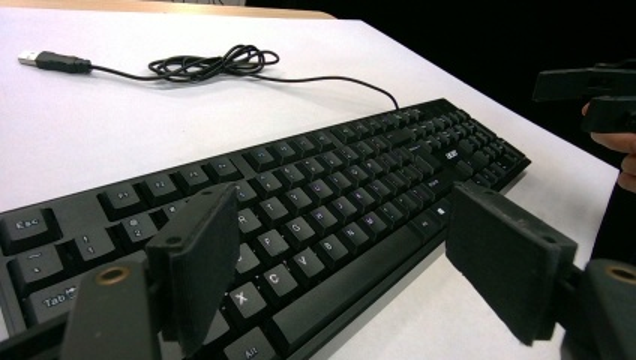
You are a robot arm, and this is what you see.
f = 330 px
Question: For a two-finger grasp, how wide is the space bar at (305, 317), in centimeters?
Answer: roughly 1.6 cm

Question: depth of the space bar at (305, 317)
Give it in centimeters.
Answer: About 14.9 cm.

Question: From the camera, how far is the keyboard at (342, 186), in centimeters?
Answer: Roughly 21.8 cm from the viewpoint.

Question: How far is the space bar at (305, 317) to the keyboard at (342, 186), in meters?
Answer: About 0.093 m apart.

